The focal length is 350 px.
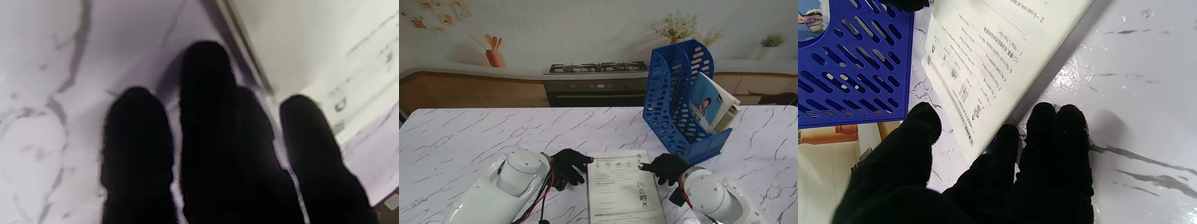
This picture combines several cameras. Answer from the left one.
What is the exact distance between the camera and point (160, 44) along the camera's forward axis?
113 mm

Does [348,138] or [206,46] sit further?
[348,138]

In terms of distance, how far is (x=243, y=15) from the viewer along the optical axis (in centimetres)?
11.8

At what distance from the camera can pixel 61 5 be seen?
0.315 ft

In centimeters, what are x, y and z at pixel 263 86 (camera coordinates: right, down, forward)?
(2.6, -1.0, 14.2)

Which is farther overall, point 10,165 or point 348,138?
point 348,138

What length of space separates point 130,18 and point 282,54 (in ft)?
0.193

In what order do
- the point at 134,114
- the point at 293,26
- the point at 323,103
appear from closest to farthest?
1. the point at 134,114
2. the point at 293,26
3. the point at 323,103

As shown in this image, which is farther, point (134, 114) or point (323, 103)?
point (323, 103)

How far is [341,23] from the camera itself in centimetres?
13.7

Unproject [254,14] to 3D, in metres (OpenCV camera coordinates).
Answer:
(0.019, -0.033, 0.118)

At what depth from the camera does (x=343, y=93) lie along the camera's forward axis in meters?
0.169

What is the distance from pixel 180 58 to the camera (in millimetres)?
119

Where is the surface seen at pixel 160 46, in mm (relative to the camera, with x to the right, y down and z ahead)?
(-11, -20, 113)

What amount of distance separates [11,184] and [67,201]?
2.1 cm

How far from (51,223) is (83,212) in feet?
0.036

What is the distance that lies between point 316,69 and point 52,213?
0.118m

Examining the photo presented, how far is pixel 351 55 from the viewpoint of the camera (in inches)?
6.02

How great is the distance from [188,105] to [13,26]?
4.5 cm

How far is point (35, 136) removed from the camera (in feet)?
0.381

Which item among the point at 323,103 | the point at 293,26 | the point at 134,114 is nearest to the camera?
the point at 134,114

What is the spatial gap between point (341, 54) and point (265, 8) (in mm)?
51

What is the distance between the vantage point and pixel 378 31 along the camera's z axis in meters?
0.150
